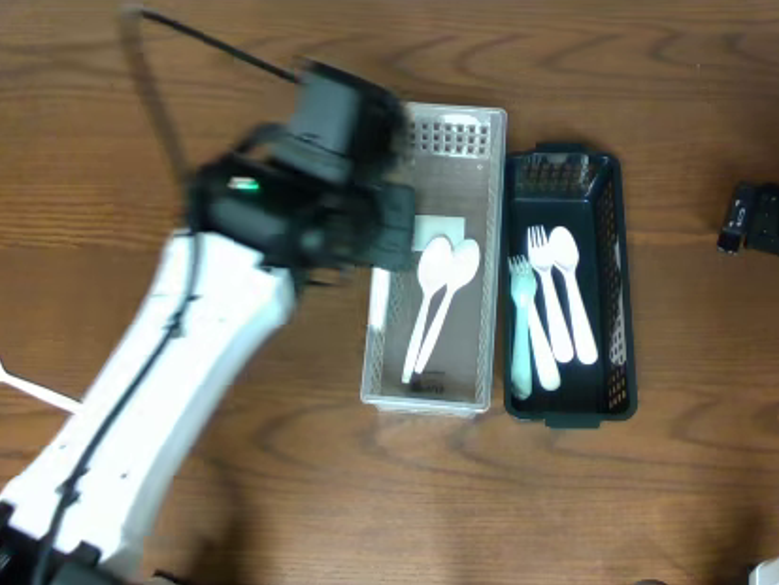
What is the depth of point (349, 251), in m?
0.614
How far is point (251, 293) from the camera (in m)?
0.461
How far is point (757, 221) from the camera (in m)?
0.790
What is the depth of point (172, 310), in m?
0.452
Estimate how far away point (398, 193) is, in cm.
64.8
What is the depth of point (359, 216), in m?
0.599
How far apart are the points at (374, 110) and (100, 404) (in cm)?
24.8
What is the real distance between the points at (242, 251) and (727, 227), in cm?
52.7
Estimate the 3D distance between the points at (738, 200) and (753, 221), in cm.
3.4
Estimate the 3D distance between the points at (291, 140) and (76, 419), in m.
0.213
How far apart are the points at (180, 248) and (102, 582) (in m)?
0.175
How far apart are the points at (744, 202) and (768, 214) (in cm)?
3.1
